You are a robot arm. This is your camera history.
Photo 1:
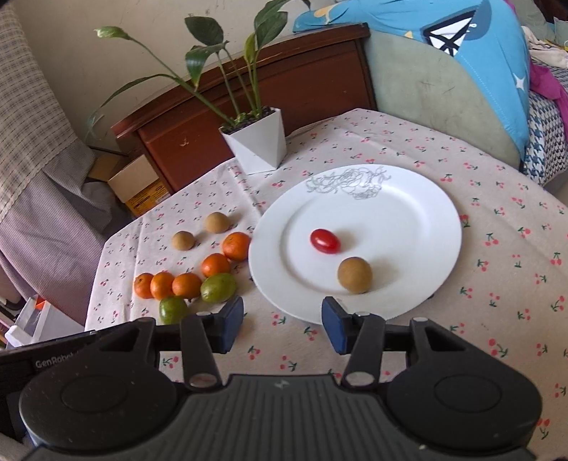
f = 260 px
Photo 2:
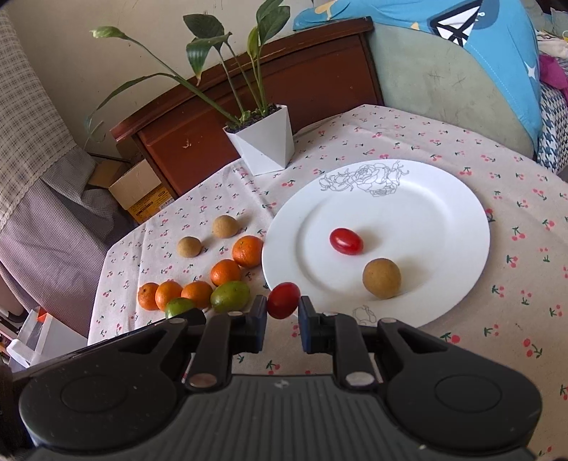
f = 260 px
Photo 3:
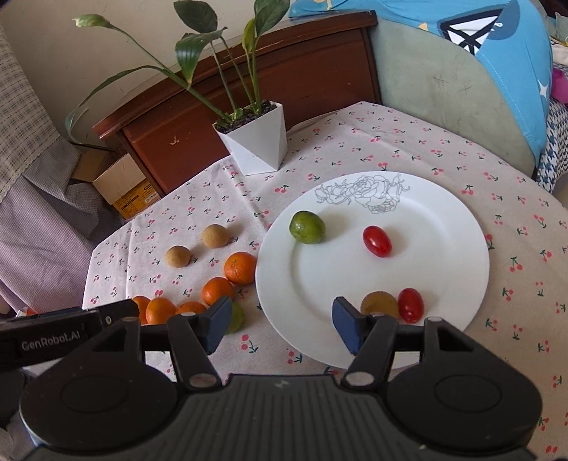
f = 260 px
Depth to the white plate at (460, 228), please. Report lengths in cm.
19.6
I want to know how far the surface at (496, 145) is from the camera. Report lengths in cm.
26.8
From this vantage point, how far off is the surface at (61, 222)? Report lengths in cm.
39.0
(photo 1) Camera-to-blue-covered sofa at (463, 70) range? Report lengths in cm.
25.2
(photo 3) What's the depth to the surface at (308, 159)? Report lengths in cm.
36.4
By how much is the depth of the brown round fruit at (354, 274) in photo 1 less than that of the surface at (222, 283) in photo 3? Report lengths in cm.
3.8
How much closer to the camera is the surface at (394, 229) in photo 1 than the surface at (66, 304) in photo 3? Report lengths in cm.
20.5
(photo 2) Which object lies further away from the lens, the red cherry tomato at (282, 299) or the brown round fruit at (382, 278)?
brown round fruit
